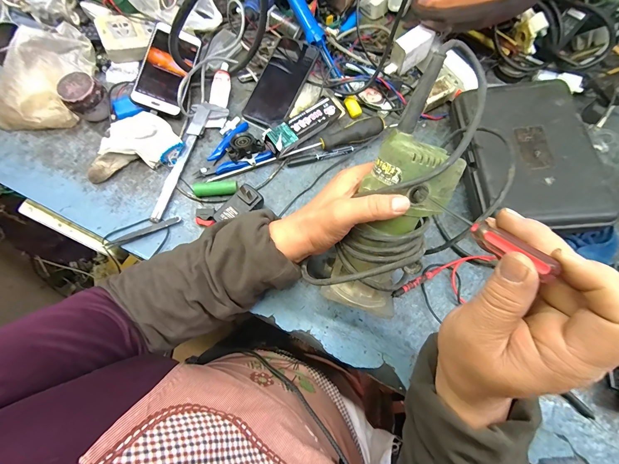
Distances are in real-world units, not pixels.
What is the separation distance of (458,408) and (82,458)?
264mm

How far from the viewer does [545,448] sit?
0.34 metres

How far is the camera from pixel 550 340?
0.16 meters

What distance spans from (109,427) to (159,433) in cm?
3.5

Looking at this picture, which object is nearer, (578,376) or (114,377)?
(578,376)

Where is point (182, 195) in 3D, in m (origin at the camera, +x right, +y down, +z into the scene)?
(-0.196, -0.056, 0.435)

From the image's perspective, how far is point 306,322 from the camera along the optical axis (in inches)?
14.80

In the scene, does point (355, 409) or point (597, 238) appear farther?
point (355, 409)

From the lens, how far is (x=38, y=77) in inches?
17.51

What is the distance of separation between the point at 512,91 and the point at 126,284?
0.59 m

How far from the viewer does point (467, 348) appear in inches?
7.23

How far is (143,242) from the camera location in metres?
0.41

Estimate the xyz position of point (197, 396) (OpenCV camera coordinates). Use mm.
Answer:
(-107, 158, 269)

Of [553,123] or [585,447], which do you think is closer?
[585,447]

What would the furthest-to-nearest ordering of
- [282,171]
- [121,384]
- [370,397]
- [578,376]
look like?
[370,397]
[282,171]
[121,384]
[578,376]

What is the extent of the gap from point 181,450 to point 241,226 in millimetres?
197

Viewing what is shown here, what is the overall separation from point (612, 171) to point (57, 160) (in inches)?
35.94

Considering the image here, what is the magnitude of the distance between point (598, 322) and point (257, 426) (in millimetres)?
274

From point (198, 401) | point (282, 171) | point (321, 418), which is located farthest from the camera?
point (282, 171)

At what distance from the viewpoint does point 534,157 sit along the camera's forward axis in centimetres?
38.9

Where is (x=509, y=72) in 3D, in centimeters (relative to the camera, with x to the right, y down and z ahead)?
(37.6, -29.9, 52.6)

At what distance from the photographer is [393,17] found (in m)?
0.57

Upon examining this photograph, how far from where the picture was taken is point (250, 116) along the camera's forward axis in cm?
48.4
